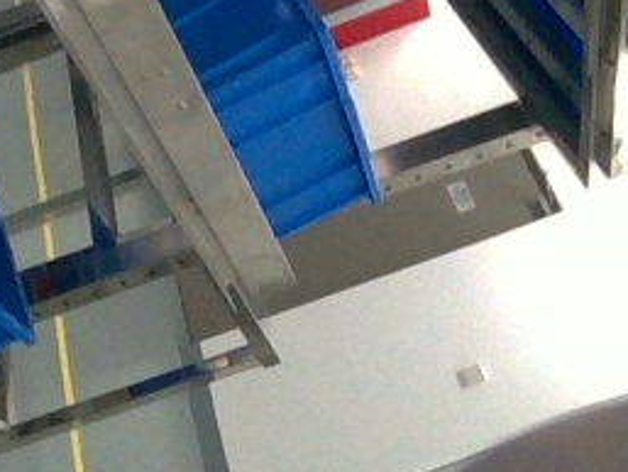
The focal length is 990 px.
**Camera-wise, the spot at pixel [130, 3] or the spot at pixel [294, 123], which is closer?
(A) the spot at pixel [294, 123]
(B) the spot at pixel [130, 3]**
B

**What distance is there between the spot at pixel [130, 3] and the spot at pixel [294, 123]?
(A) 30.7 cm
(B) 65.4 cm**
A

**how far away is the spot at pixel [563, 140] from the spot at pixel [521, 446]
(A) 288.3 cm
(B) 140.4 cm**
B

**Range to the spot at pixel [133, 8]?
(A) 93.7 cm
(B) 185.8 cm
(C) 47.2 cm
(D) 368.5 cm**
A

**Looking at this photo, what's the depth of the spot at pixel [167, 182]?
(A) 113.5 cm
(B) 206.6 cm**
A

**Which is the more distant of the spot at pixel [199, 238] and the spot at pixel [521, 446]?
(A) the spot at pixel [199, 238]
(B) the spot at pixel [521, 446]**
A

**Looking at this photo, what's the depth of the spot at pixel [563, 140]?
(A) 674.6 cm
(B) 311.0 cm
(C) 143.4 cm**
C

